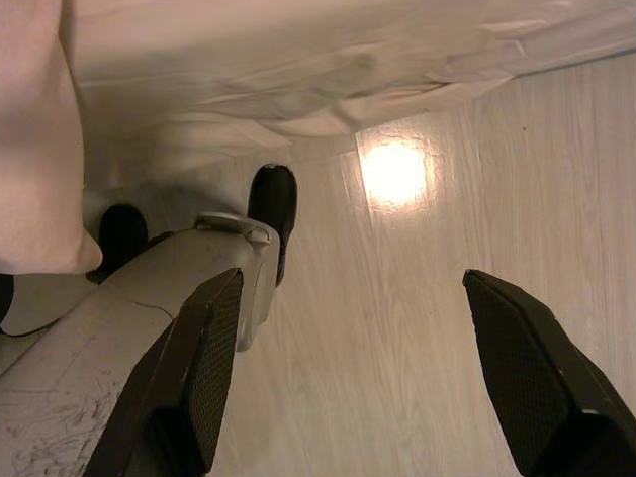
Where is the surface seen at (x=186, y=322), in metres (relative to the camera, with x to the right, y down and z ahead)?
(-0.027, 0.017, 0.083)

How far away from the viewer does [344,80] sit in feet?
0.916

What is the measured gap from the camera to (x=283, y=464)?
778mm

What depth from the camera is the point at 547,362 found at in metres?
0.074

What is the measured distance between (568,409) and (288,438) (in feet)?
2.561

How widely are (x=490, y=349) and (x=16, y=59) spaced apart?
168mm

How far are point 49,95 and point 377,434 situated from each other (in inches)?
30.88

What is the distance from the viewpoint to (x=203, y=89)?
0.783 ft

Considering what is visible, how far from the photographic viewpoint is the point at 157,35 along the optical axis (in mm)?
185

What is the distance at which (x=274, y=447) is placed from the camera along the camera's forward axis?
0.765m

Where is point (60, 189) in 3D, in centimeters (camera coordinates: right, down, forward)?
(-10.5, -2.0, 16.4)

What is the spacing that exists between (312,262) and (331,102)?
0.375 meters

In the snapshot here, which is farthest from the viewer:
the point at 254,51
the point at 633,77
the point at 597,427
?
the point at 633,77

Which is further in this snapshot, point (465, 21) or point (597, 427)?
point (465, 21)

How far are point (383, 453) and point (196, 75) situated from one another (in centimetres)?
78.3

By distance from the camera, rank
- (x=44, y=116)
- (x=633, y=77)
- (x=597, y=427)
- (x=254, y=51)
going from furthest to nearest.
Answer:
(x=633, y=77) → (x=254, y=51) → (x=44, y=116) → (x=597, y=427)

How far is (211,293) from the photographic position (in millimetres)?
95

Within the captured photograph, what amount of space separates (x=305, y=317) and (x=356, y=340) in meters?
0.099

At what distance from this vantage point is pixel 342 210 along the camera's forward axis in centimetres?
65.7

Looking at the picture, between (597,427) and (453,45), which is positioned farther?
(453,45)

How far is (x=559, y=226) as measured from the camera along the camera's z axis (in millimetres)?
702

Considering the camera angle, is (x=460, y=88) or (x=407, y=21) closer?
(x=407, y=21)

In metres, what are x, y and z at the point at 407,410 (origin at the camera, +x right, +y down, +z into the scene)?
(0.168, 0.321, 0.763)
